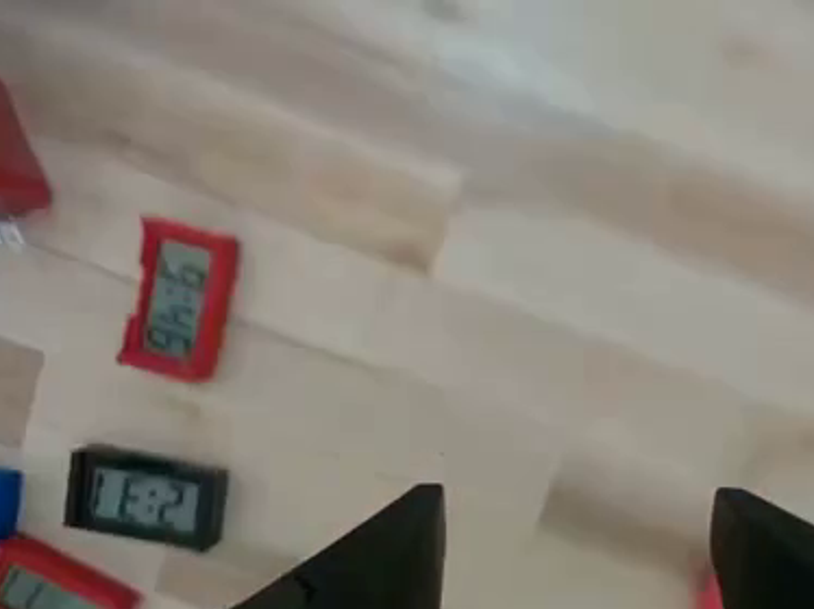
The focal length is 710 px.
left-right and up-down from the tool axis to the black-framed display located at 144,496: left 16.7 cm and down 8.9 cm
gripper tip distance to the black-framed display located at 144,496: 25.2 cm
